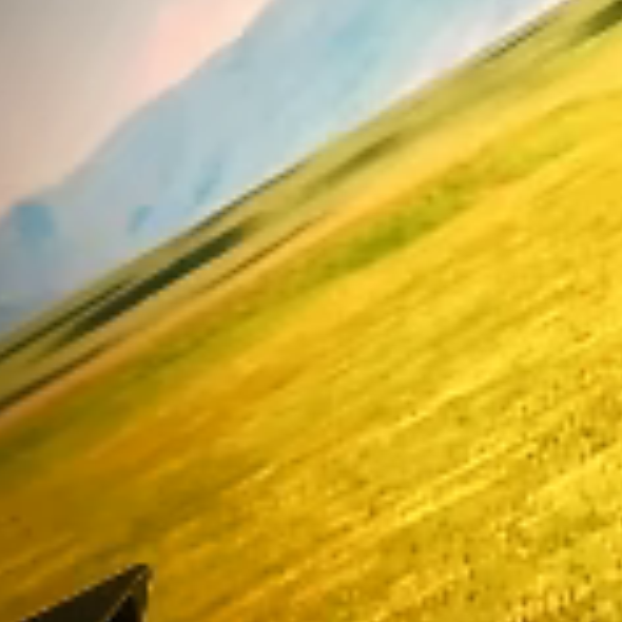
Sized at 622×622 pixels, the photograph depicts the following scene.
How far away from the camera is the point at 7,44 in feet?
1.51

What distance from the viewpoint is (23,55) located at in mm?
460

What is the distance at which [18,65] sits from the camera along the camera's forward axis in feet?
1.51

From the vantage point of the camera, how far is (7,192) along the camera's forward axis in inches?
18.30

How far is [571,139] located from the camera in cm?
38.0

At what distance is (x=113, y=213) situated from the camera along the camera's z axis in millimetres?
449

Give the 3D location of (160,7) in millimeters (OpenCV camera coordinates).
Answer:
(-50, -102, 438)

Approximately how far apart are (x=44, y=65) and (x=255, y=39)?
8.2 centimetres

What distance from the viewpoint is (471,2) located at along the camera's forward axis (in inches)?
15.45

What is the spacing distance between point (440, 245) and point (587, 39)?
7.6 centimetres

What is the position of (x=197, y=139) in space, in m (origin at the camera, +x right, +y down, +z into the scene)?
(-0.038, -0.058, 0.434)

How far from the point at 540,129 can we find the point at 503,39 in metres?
0.03

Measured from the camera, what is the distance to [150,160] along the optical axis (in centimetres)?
44.2

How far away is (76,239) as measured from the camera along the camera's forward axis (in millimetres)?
455

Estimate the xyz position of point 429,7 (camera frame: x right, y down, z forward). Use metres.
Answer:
(0.037, -0.094, 0.398)

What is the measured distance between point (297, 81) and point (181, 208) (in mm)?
59

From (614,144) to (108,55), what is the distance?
0.18 meters

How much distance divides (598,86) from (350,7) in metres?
0.09
